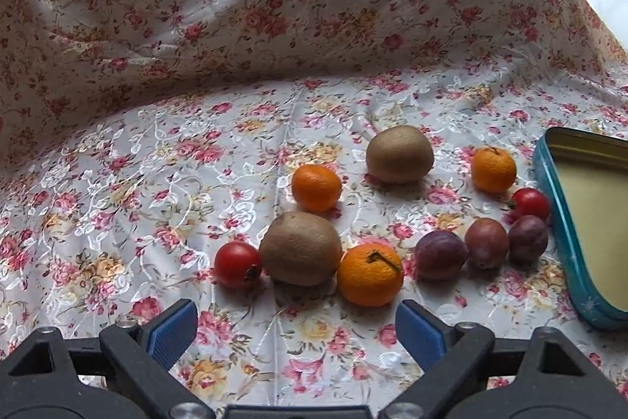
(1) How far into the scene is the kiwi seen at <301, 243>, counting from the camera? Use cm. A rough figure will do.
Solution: About 23 cm
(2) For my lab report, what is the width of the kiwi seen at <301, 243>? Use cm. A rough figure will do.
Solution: About 5 cm
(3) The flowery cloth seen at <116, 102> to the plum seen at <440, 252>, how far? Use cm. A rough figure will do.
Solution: About 46 cm
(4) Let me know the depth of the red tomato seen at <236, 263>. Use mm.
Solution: About 238 mm
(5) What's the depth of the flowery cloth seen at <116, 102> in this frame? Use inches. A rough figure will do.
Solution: About 18 in
